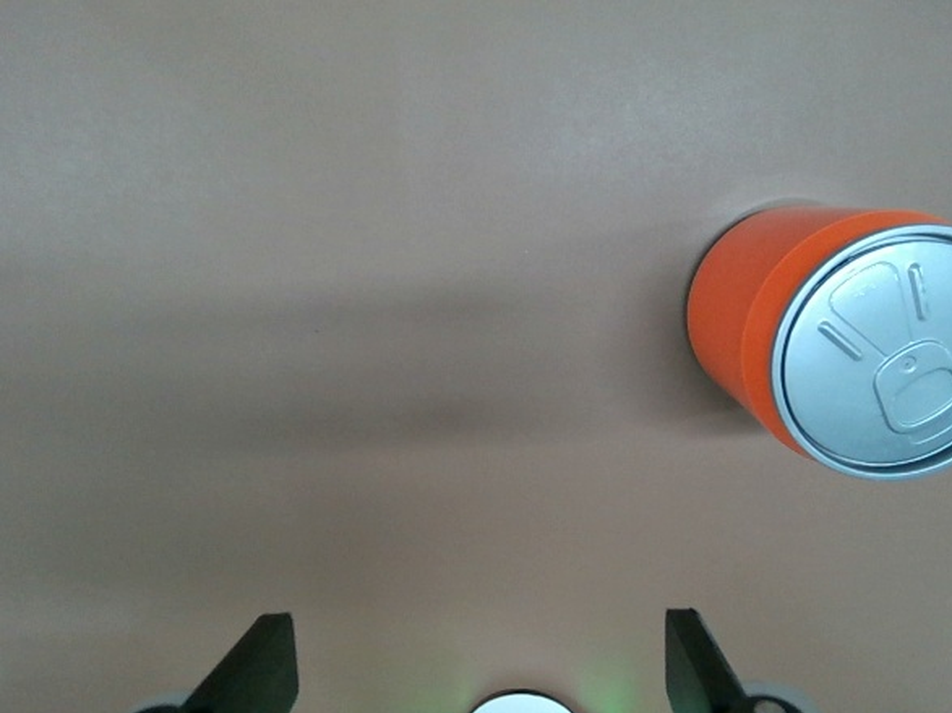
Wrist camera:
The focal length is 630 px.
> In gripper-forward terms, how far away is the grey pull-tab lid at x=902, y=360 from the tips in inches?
About 9.1 inches along the axis.
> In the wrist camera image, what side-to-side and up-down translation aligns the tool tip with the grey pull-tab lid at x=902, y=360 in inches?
9.8 inches to the right and 2.1 inches up, then it's aligned.
